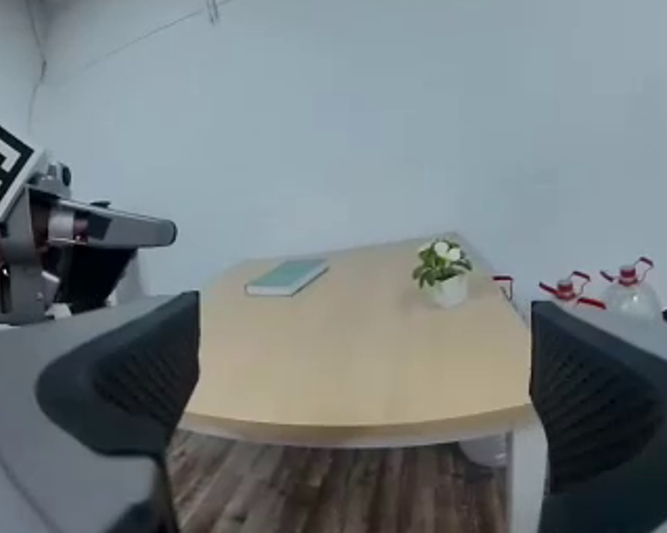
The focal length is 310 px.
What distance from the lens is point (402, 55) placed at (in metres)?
1.098

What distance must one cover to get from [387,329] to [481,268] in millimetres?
343

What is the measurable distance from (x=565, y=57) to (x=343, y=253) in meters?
1.273

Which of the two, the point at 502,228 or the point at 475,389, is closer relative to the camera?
the point at 475,389

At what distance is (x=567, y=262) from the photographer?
119.7cm

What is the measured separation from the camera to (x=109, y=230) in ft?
0.789

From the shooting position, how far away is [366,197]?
132.5cm

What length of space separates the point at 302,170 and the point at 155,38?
121.5cm

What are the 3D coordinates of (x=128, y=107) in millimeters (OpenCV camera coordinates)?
(-1239, -840, 1532)

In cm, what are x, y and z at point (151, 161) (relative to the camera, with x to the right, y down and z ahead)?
(-102.6, -51.9, 157.9)

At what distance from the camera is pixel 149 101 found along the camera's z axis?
148.2 cm

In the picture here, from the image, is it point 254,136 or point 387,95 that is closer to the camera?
point 387,95

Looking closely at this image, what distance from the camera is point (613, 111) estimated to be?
3.099 ft

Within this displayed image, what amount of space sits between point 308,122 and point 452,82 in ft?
2.161

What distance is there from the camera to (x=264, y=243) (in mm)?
1519

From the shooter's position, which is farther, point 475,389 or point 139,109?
point 139,109

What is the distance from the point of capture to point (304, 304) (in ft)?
2.804

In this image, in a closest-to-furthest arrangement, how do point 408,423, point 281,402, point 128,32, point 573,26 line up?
point 408,423
point 281,402
point 573,26
point 128,32

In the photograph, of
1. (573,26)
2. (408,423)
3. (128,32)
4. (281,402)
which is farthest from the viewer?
(128,32)

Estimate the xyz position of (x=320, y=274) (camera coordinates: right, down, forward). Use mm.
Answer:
(-41, 29, 1077)

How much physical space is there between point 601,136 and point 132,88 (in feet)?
8.048

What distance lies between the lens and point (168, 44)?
1.356 metres

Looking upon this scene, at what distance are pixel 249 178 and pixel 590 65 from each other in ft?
5.408
